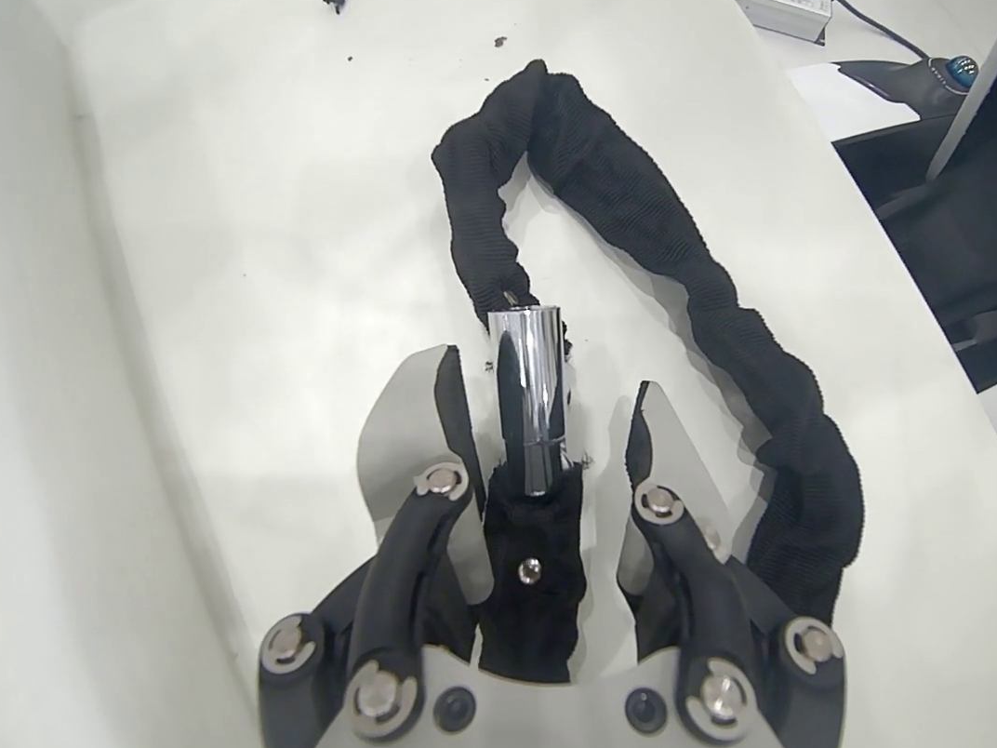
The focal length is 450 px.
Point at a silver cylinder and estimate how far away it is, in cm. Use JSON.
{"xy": [526, 338], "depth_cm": 10.8}
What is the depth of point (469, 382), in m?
0.145
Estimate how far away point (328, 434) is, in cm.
13.7
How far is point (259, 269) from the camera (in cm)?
14.9
